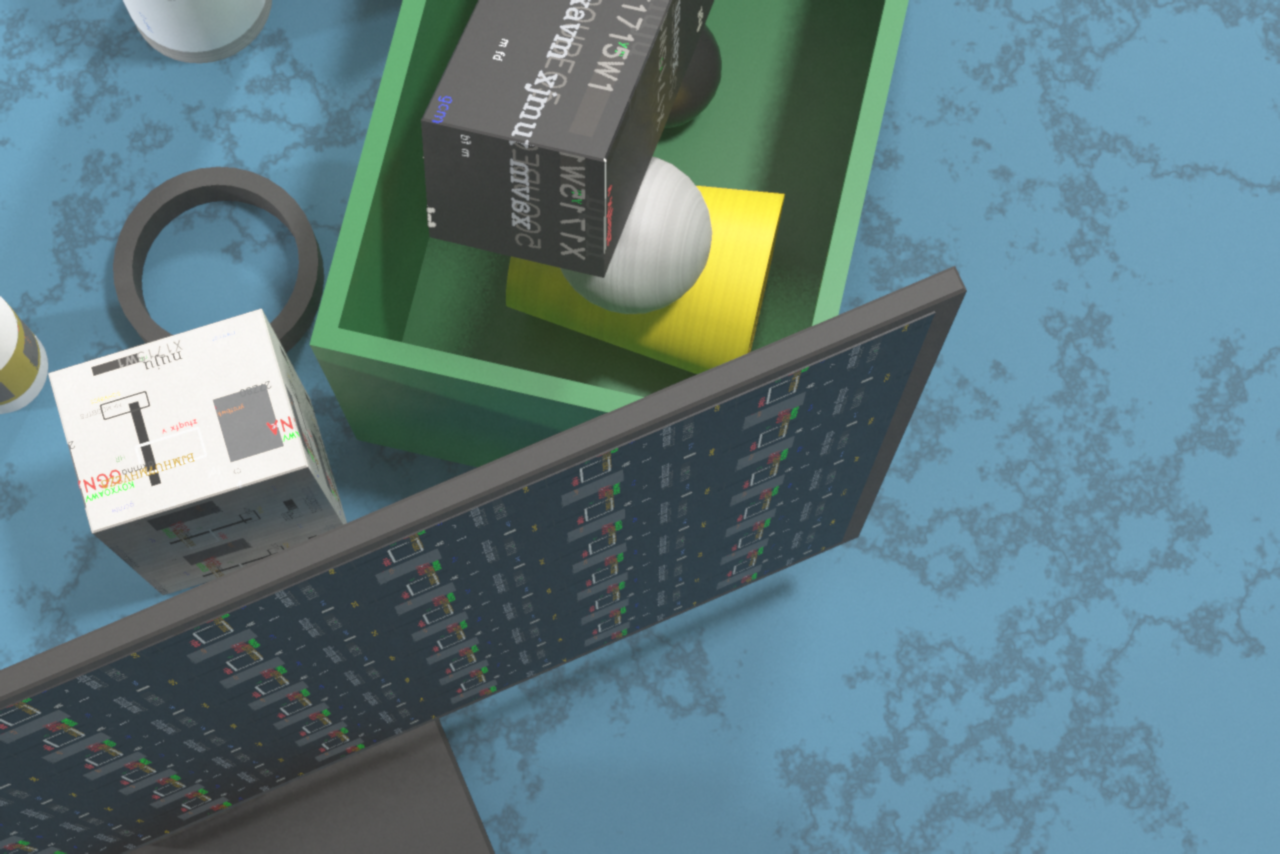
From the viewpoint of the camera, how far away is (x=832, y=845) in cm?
113.4

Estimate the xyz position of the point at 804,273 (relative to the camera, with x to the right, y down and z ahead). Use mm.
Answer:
(76, -71, 1190)

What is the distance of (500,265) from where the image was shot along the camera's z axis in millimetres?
1192

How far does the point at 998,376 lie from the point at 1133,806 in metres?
0.204

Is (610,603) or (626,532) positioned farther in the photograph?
(610,603)

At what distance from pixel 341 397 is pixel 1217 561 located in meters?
0.401

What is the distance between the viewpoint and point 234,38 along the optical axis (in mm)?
1203

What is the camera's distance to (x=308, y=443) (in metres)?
1.065

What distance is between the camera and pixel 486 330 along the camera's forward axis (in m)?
1.185

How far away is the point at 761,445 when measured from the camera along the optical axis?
79.7cm

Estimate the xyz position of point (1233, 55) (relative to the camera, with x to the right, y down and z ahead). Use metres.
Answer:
(0.281, -0.176, 1.217)

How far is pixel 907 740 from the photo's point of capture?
3.756 feet

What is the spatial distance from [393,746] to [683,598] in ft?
0.588

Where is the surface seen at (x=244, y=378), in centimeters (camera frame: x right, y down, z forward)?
(-15.8, -1.9, 102.4)

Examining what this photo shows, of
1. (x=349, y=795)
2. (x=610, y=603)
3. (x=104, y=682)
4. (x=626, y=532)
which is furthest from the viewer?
(x=349, y=795)

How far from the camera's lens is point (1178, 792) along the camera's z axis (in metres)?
1.139

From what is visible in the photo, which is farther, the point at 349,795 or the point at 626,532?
the point at 349,795

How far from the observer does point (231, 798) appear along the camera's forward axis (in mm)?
1025

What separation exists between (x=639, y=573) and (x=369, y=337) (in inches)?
6.35

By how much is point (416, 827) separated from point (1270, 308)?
457 mm

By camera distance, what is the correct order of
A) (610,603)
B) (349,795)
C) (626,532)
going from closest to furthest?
1. (626,532)
2. (610,603)
3. (349,795)

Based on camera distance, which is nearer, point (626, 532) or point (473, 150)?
point (626, 532)

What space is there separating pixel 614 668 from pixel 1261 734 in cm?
29.0
